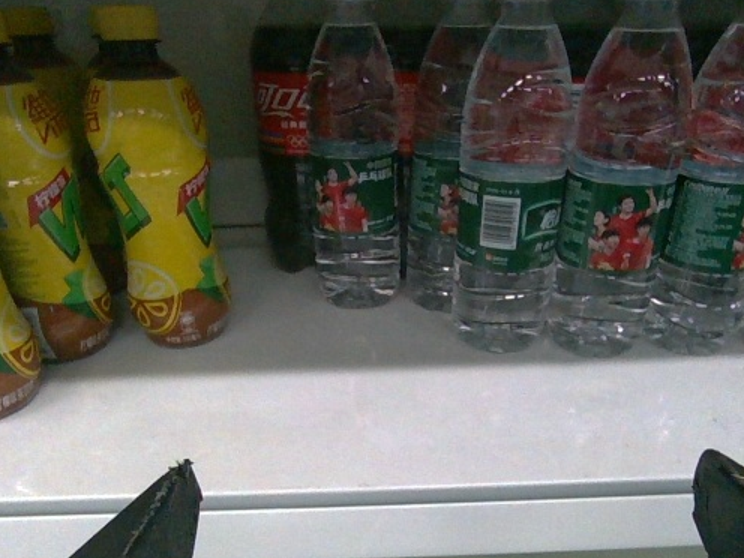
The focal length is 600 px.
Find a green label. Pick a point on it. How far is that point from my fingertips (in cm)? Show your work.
Where the fingertips would meet: pixel (439, 491), depth ≈ 10.0 cm
Green label: pixel (510, 219), depth ≈ 35.1 cm
Ahead = object depth - fingertip depth = 35.1 - 10.0 = 25.1 cm
Right of the fingertips ≈ 6.3 cm
Down from the fingertips ≈ -10.2 cm
Distance = √(ahead² + right² + down²) = √(25.1² + 6.3² + (-10.2)²) = 27.8 cm
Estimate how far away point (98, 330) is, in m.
0.394
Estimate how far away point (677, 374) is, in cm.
37.8
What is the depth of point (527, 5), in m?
0.314
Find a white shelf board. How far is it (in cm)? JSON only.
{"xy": [347, 434], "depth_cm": 33.1}
